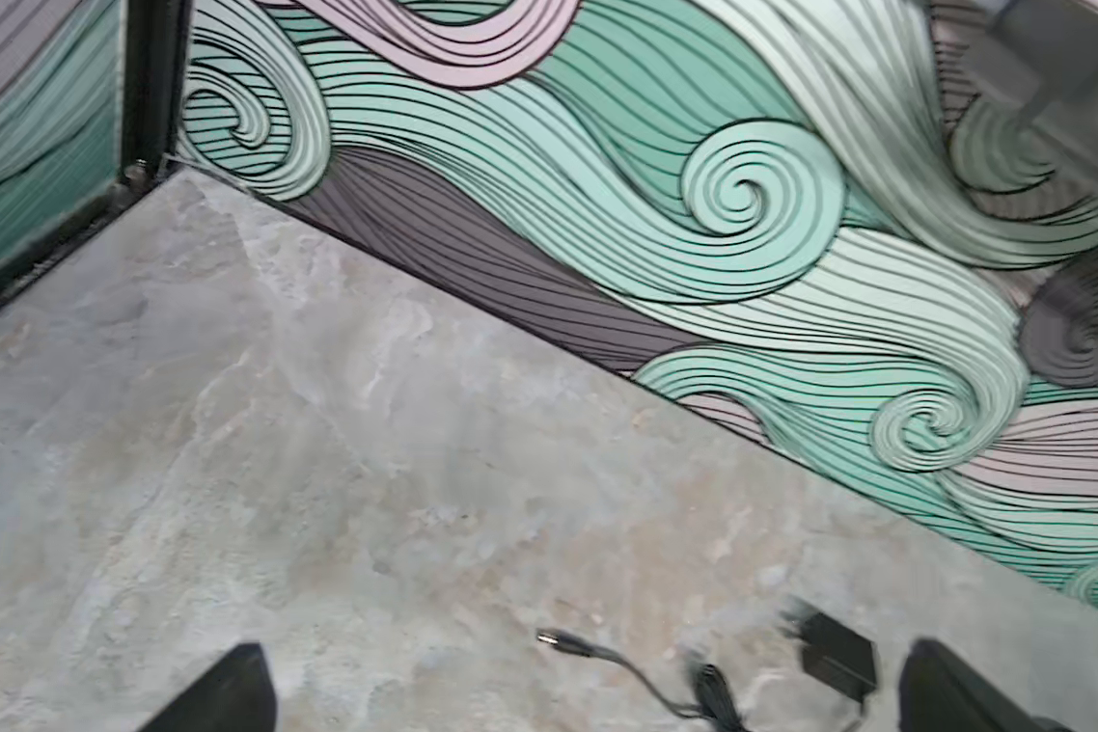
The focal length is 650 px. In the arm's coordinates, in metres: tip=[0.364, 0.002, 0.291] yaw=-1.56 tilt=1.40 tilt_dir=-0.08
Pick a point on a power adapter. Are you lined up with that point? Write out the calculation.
Power adapter: pixel (839, 657)
Spot straight below the gripper: below the picture
Offset right in the picture ~ 0.342 m
Offset up in the picture ~ 0.170 m
Picture right, in the arm's axes = (cos(yaw), sin(yaw)) = (cos(-1.56), sin(-1.56)) = (0.011, -1.000)
Picture up, in the arm's axes = (-sin(yaw), cos(yaw)) = (1.000, 0.011)
Move = offset right * picture right + offset up * picture up = 0.342 * (0.011, -1.000) + 0.170 * (1.000, 0.011) = (0.174, -0.340) m
Goal = tip + move = (0.364, 0.002) + (0.174, -0.340) = (0.538, -0.338) m
Length of the move = sqrt(0.174**2 + (-0.340)**2) = 0.382 m
Lined up (within 0.02 m)? 0.382 >= 0.02, so no
